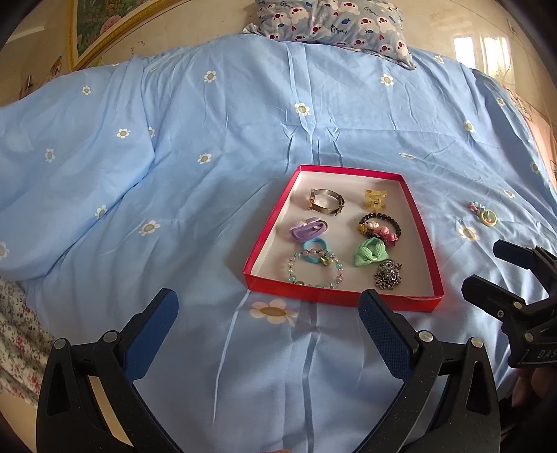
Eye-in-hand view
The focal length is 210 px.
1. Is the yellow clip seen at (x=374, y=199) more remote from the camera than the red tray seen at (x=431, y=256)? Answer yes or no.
yes
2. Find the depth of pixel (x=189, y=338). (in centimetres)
approximately 17.7 centimeters
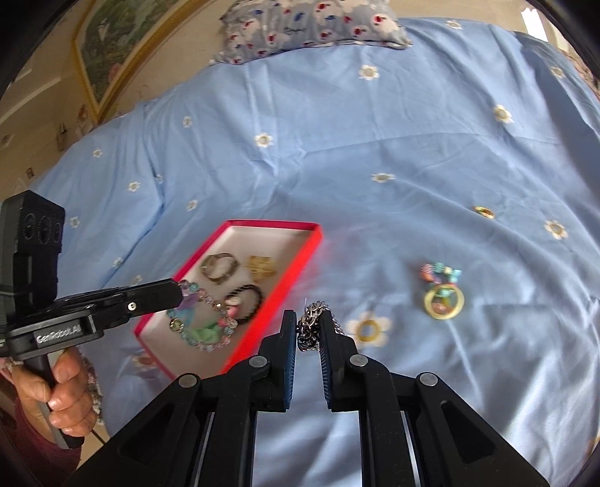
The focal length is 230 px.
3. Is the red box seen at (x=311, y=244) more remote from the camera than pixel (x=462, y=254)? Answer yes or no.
yes
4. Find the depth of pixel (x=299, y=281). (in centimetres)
approximately 30.4 centimeters
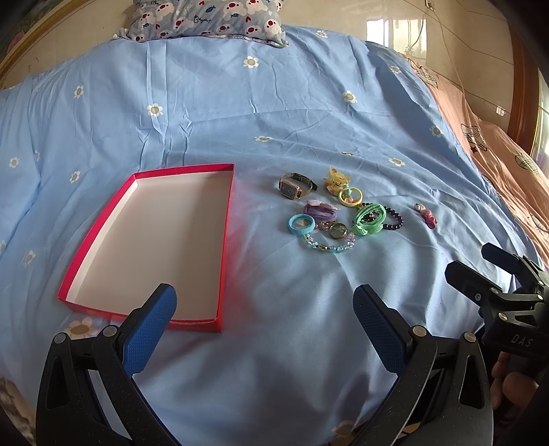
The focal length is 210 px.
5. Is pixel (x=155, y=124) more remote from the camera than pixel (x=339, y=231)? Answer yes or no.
yes
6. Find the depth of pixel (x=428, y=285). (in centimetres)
approximately 17.6 centimeters
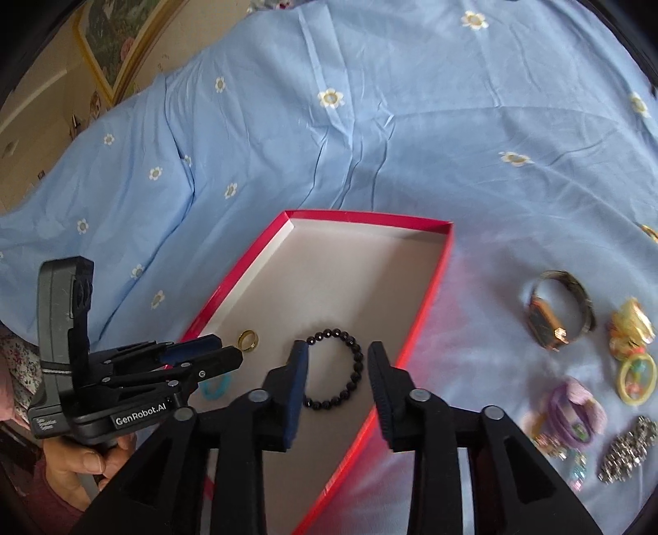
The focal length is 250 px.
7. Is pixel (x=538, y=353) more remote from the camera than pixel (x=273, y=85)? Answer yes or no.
no
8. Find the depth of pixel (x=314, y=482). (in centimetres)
approximately 13.0 centimeters
